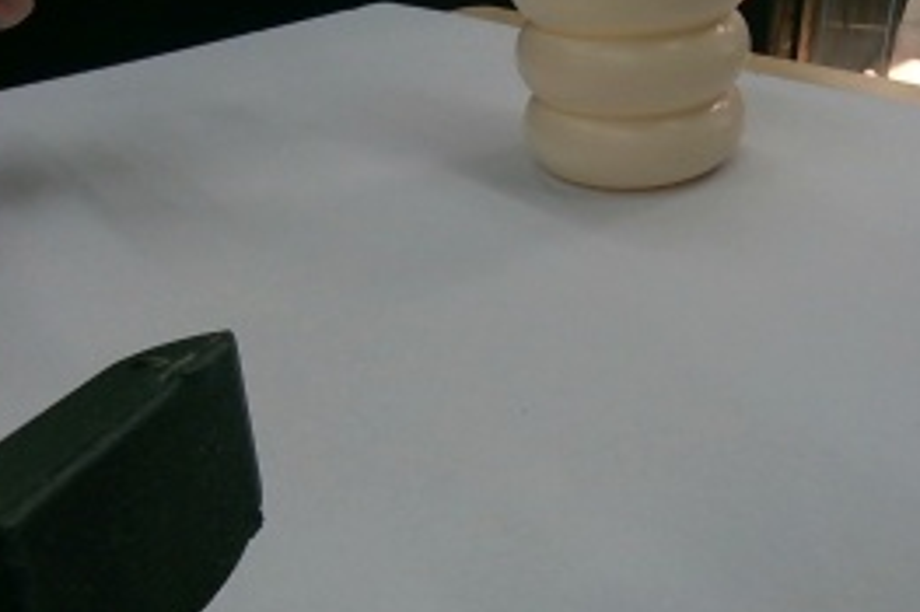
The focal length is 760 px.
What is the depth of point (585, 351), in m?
0.25
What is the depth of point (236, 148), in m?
0.42
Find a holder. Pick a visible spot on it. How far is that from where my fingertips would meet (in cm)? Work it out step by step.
Where the fingertips would meet: pixel (635, 429), depth ≈ 11.2 cm
Holder: pixel (634, 64), depth ≈ 30.5 cm
Forward = object depth − fingertip depth = 30.5 − 11.2 = 19.3 cm
Right of the fingertips ≈ 1.6 cm
Down from the fingertips ≈ -13.2 cm
Straight-line distance = √(forward² + right² + down²) = √(19.3² + 1.6² + (-13.2)²) = 23.4 cm
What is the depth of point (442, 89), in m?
0.49
